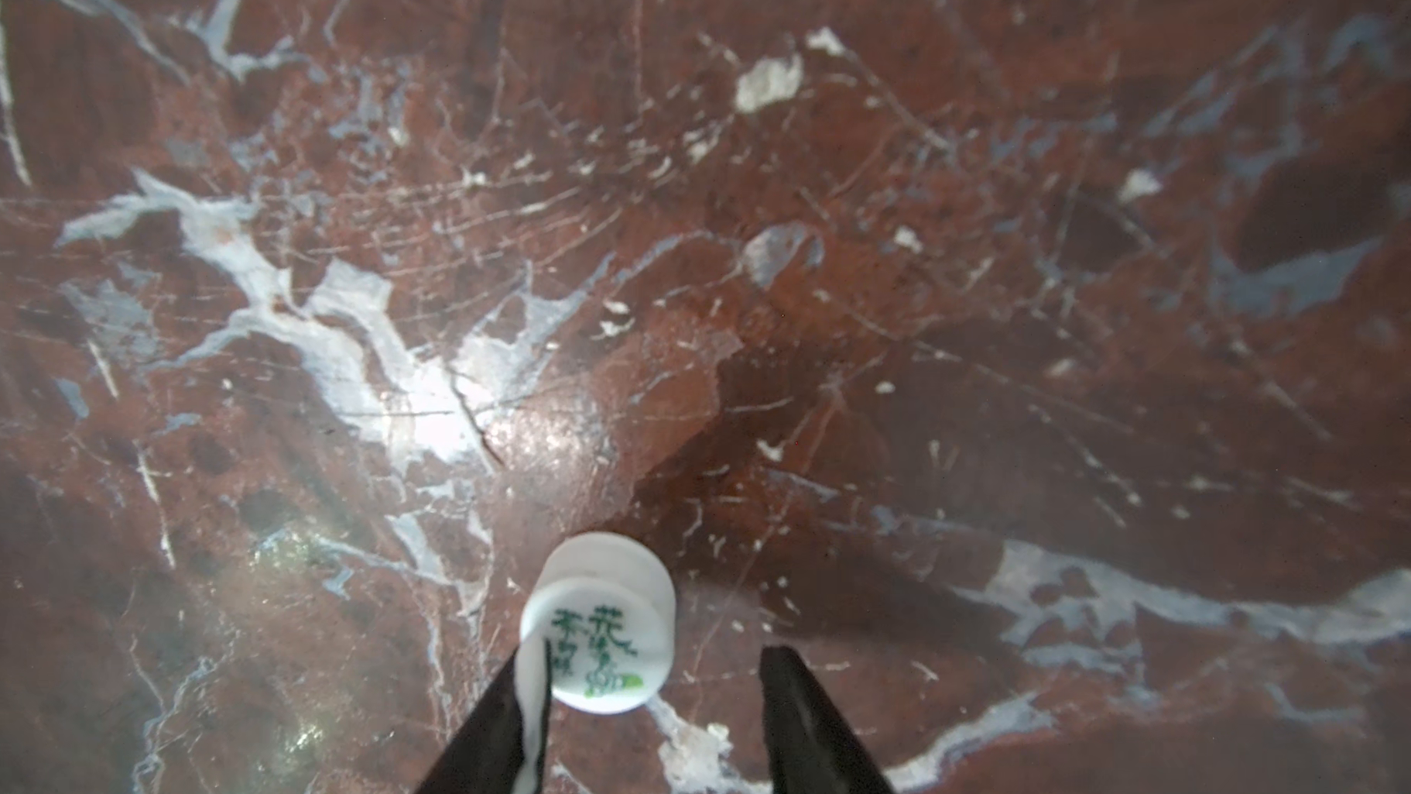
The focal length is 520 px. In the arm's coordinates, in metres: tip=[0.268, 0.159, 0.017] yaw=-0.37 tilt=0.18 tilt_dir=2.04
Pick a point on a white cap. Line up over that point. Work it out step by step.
White cap: at (597, 637)
Spot straight below the gripper: (654, 664)
Error right in the picture ~ -0.010 m
Error up in the picture ~ 0.005 m
Picture right, in the arm's axes = (cos(yaw), sin(yaw)) = (cos(-0.37), sin(-0.37)) = (0.932, -0.362)
Picture up, in the arm's axes = (-sin(yaw), cos(yaw)) = (0.362, 0.932)
Move = error right * picture right + error up * picture up = -0.010 * (0.932, -0.362) + 0.005 * (0.362, 0.932) = (-0.008, 0.008) m
Goal = tip + move = (0.268, 0.159) + (-0.008, 0.008) = (0.260, 0.167) m
Distance to move = sqrt((-0.008)**2 + 0.008**2) = 0.011 m
Lined up before the move (within 0.02 m)? 0.011 < 0.02, so yes
